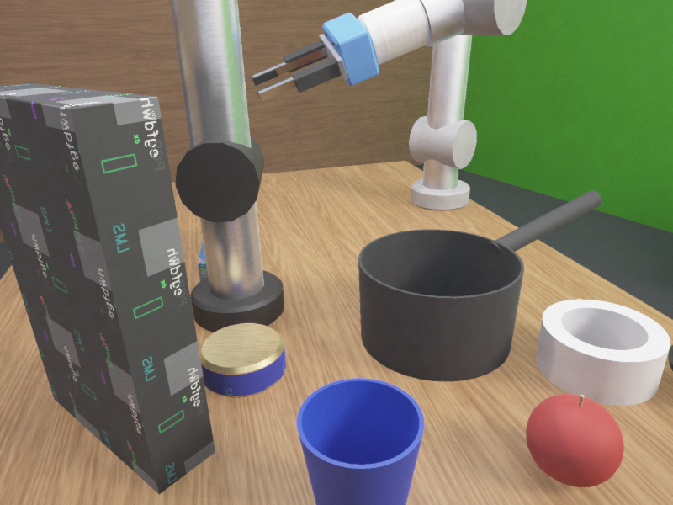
Tell me if the box at x=105, y=271 is farther away than the can at x=242, y=359.
A. Yes
B. No
B
Camera-to-pixel x=368, y=45 range?
A. 86.9 cm
B. 57.1 cm
C. 37.5 cm
D. 132.3 cm
B
At what distance from the camera does the pot at x=447, y=322 appear?
A. 144.4 cm
B. 26.8 cm
C. 47.0 cm
D. 82.3 cm
C
How much distance lies between the pot at x=447, y=322 and the box at x=105, y=271, point to point?
A. 9.4 cm
B. 29.6 cm
C. 52.5 cm
D. 16.7 cm
B
Checking: how far is pixel x=215, y=294 from my camera right now?
A. 31.5 cm
B. 16.7 cm
C. 59.3 cm
D. 8.9 cm
C
I need to know which is nearer the camera, pixel x=137, y=358 or pixel x=258, y=248.
A. pixel x=137, y=358
B. pixel x=258, y=248
A
Report the depth value at pixel x=463, y=266.
A. 117.3 cm
B. 61.4 cm
C. 224.2 cm
B
Camera distance of pixel x=194, y=356?
A. 25.8 cm
B. 37.9 cm
B
